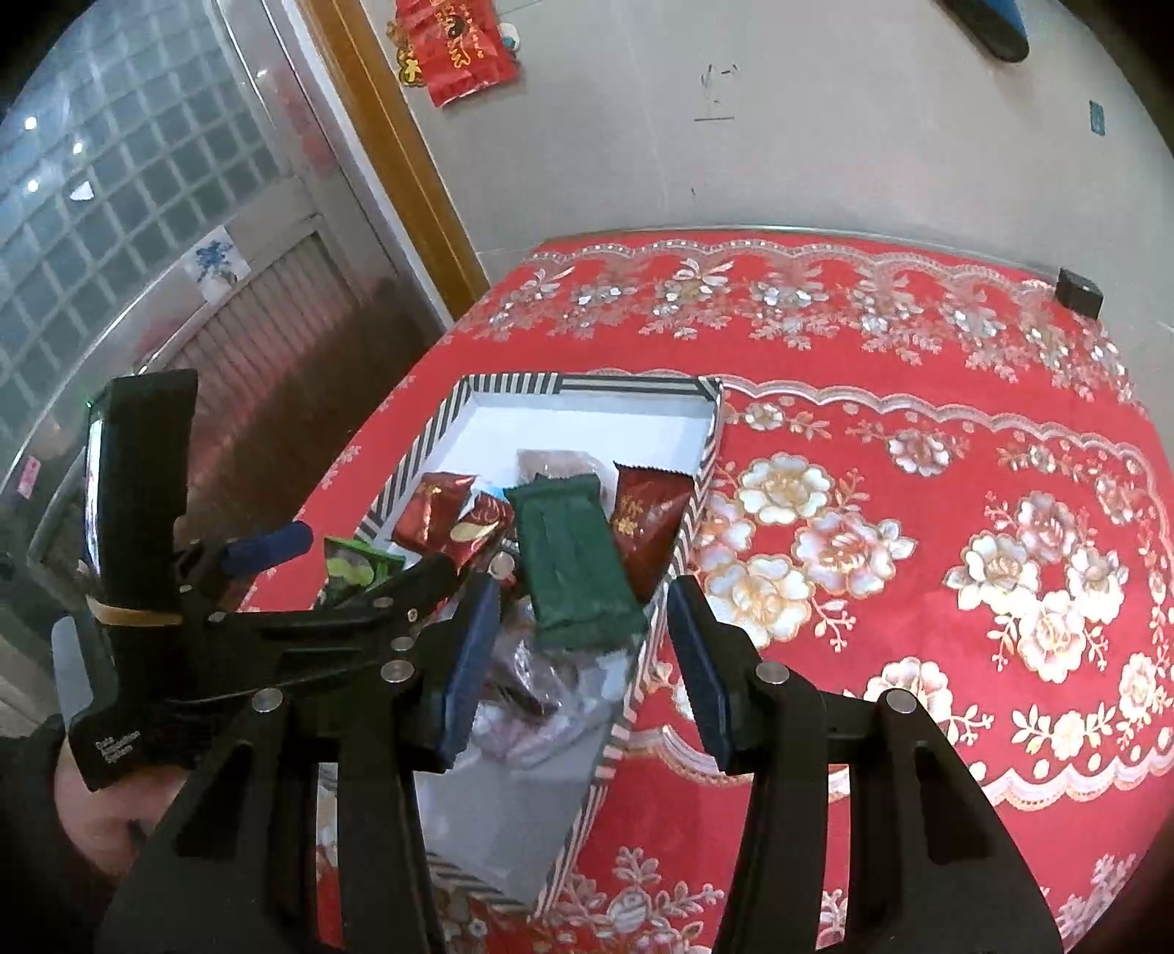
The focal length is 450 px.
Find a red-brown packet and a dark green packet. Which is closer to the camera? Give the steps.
Red-brown packet: pixel (434, 508), depth: about 30.4 cm
Dark green packet: pixel (585, 604), depth: about 20.0 cm
Comparison: 20.0 < 30.4
Answer: dark green packet
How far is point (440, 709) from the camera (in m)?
0.070
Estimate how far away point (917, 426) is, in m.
0.258
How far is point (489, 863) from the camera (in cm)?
17.0
